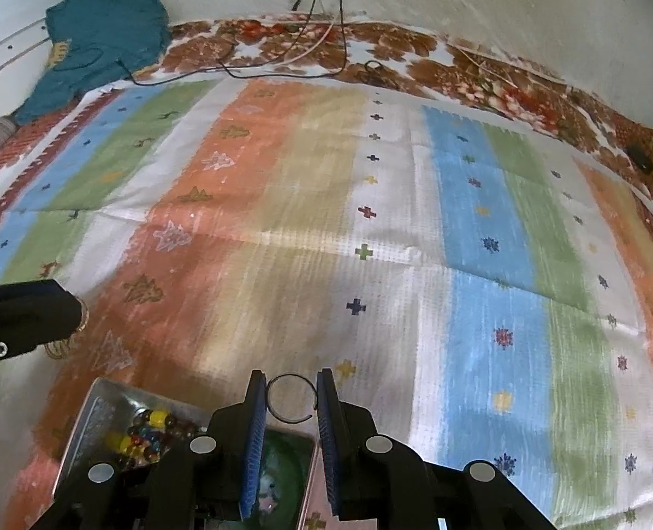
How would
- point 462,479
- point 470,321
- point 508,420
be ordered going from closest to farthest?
point 462,479 < point 508,420 < point 470,321

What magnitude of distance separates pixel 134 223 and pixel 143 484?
320 millimetres

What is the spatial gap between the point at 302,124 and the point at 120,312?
349 mm

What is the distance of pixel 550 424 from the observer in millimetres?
221

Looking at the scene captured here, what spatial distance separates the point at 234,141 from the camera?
0.419 m

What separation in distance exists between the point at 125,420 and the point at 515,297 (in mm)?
353

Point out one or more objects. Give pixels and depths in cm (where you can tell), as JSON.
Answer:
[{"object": "striped cloth", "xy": [352, 251], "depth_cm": 31.1}, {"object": "single thin ring", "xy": [292, 400]}]

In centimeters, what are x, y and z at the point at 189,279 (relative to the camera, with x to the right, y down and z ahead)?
(-12.2, 1.2, 28.4)

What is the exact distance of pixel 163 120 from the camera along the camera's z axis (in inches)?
18.10

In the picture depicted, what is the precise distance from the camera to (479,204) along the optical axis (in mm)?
379

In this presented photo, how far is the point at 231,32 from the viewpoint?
0.708 meters

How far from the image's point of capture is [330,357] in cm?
24.9

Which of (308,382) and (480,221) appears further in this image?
(480,221)

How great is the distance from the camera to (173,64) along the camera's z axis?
0.635 metres

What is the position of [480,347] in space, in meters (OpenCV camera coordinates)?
(0.133, 0.067, 0.261)

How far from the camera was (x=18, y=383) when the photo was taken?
18.7cm

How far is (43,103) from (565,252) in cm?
105.8

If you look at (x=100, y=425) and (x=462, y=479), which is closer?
(x=462, y=479)
